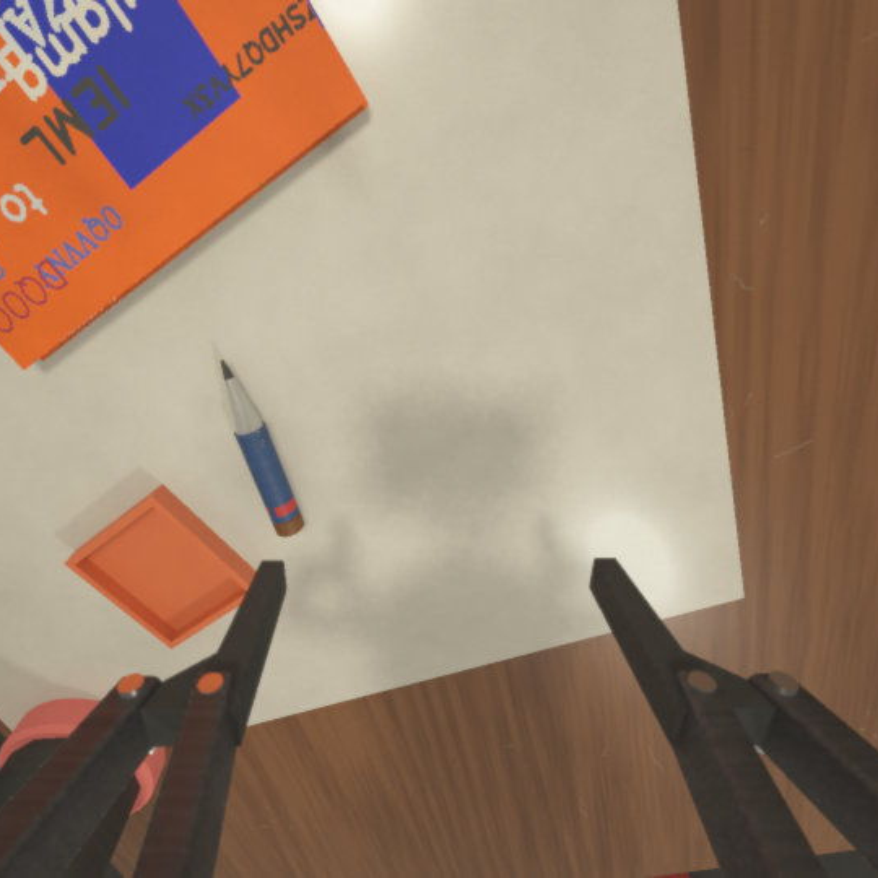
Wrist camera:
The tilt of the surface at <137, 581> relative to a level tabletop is 0°.
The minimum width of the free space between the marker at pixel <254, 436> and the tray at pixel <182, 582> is 30 mm.
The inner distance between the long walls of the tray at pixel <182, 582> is 55 mm.
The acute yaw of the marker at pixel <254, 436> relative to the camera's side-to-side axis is 77°.
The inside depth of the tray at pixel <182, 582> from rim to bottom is 8 mm.
